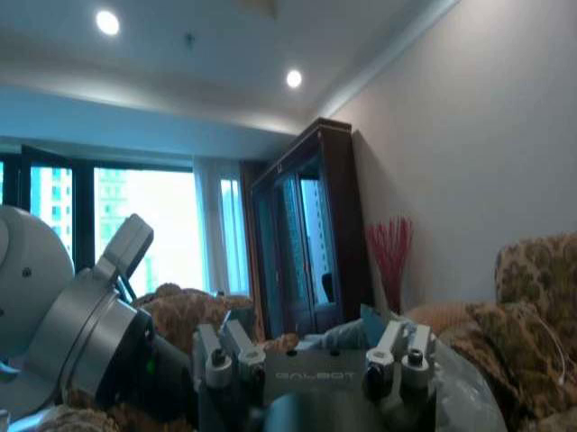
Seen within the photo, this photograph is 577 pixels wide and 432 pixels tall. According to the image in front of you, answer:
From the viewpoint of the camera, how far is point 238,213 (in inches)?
159.09

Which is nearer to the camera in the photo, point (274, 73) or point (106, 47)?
point (106, 47)

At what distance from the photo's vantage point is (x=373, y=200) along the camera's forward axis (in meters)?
2.729

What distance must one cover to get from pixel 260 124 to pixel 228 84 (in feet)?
1.582

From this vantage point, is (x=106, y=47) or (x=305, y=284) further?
(x=305, y=284)

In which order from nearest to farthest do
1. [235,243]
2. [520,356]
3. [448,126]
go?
[520,356], [448,126], [235,243]

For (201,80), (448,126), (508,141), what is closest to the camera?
(508,141)

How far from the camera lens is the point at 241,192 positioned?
4128 millimetres

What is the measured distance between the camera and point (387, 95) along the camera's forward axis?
261.5 centimetres

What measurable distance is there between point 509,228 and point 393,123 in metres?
1.103

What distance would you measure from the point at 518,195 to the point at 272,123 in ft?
7.658

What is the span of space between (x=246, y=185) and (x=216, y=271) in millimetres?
976

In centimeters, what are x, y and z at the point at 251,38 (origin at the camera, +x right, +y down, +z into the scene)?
(-33.6, -115.0, 245.5)

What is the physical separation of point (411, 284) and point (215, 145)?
2365 millimetres

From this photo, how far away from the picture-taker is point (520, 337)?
119.7 centimetres

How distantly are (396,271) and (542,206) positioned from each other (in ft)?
3.224

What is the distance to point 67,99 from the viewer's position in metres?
2.329

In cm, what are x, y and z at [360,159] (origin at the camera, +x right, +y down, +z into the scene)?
(67.5, -45.1, 287.7)

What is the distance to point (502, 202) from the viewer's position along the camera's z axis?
185.0 cm

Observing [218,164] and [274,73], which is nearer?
[274,73]

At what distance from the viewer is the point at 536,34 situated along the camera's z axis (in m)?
1.707

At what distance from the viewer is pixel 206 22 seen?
7.384ft

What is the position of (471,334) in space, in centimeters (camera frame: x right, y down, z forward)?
(80.8, 38.3, 131.0)
